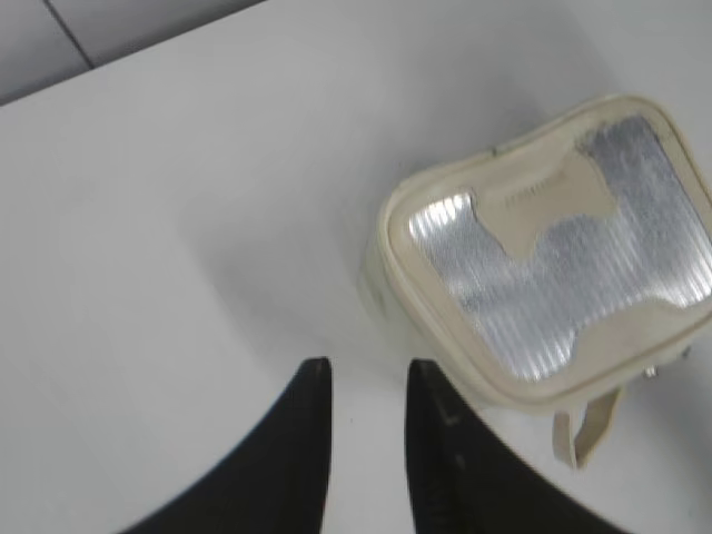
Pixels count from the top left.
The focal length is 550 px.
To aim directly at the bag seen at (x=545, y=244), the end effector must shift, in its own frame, down.
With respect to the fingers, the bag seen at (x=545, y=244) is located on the right.
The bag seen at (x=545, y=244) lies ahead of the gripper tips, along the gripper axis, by 17 cm.
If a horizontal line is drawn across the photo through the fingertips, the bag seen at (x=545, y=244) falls above it.
